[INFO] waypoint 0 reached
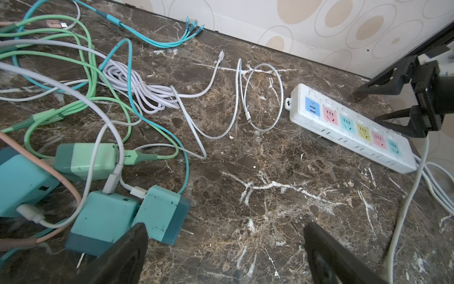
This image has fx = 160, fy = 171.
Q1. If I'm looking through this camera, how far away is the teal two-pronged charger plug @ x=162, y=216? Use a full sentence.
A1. The z-distance from the camera to the teal two-pronged charger plug @ x=162, y=216 is 15.6 cm.

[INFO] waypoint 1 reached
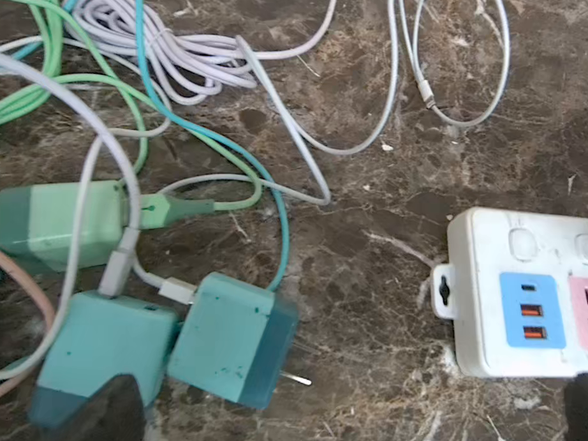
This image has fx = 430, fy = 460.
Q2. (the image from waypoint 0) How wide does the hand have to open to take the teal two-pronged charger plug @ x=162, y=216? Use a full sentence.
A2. The width of the teal two-pronged charger plug @ x=162, y=216 is 4.5 cm.

